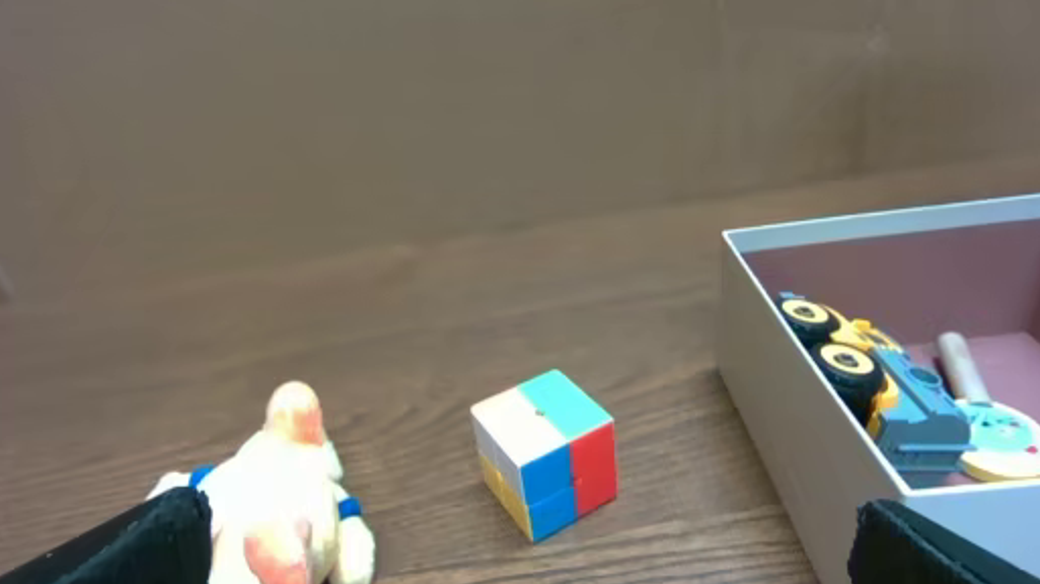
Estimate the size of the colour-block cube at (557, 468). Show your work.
Real size ≈ 6.5 cm
Endpoints: (517, 388), (581, 515)
Size in pixels = √((581 − 517)² + (515 − 388)²) = 142 px
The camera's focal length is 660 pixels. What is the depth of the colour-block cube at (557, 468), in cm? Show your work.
Distance = focal length × real size ÷ size in pixels = 660 × 6.5 ÷ 142 = 30.2 cm
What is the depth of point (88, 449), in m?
0.391
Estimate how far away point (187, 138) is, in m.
0.542
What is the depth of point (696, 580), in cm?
27.2
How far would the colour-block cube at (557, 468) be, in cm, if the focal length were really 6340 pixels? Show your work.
Distance = focal length × real size ÷ size in pixels = 6340 × 6.5 ÷ 142 = 290.2 cm
